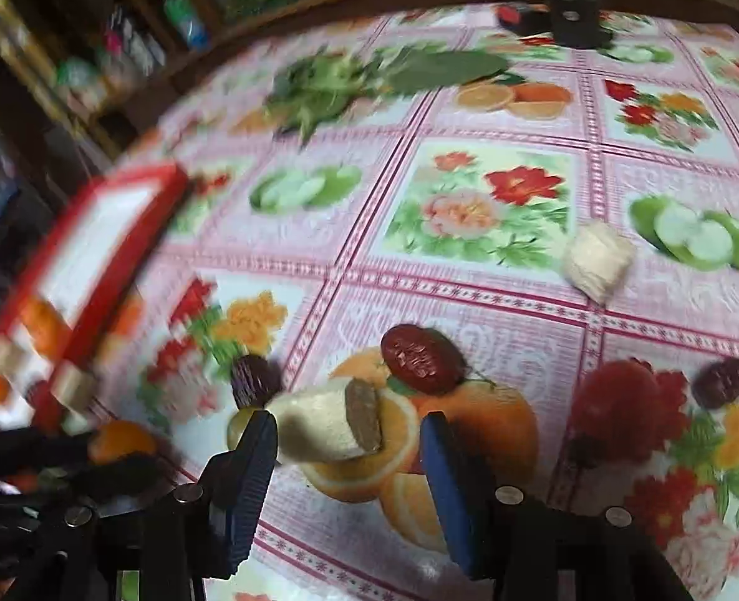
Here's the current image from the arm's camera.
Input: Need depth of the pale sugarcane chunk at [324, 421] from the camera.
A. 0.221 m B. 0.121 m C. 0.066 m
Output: B.
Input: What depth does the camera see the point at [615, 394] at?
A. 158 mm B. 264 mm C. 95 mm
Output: C.
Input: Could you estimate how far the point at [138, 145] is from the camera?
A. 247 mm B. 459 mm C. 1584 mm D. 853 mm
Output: B.
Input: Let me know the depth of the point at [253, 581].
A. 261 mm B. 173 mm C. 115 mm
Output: C.
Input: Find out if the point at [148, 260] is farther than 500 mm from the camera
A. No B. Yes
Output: A.
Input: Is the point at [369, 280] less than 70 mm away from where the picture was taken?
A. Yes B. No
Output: B.
